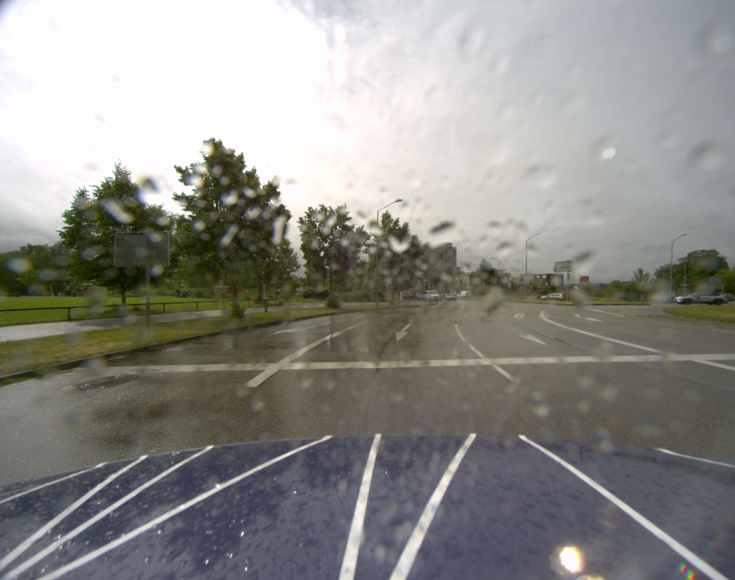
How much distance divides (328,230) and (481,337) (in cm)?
1682

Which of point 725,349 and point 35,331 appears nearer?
point 725,349

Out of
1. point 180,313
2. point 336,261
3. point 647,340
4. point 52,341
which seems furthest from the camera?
point 336,261

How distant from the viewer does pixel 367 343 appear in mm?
8956

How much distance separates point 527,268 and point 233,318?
42.7 meters

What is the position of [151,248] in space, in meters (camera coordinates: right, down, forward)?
(-6.81, -1.32, 9.24)

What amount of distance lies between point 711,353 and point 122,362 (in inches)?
586

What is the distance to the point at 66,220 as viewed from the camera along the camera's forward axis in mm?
15479

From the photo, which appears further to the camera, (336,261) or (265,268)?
(265,268)

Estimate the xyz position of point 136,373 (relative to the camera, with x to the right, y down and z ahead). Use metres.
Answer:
(-4.82, 1.74, 6.07)

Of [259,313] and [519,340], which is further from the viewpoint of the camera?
[259,313]

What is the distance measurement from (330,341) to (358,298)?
3314 centimetres

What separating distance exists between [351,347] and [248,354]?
2.77m

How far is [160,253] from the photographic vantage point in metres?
9.17

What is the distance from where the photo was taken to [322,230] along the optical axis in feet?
84.1

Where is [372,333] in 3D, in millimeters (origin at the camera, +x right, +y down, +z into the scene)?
(245, 1754, 11370)

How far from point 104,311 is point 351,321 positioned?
15545 mm

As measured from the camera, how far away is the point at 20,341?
374 inches

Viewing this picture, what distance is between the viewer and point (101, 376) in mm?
5862

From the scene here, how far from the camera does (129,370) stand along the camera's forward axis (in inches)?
246

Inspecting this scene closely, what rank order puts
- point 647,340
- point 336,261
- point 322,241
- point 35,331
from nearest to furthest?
point 647,340 → point 35,331 → point 336,261 → point 322,241

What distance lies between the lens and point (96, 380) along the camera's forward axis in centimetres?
567

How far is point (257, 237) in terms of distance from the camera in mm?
15708
